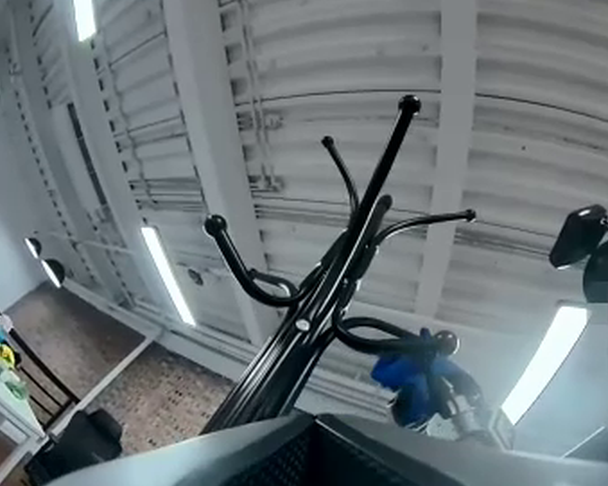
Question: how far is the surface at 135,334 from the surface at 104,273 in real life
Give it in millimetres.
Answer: Around 1598 mm.

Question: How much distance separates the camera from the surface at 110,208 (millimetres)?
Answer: Around 3221 mm.

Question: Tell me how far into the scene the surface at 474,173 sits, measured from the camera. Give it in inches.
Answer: Around 58.8 in.

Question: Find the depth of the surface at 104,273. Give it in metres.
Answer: Around 4.608 m.

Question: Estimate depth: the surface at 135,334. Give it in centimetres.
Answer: Around 391.4 cm.

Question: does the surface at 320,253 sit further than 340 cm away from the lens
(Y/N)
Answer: N.

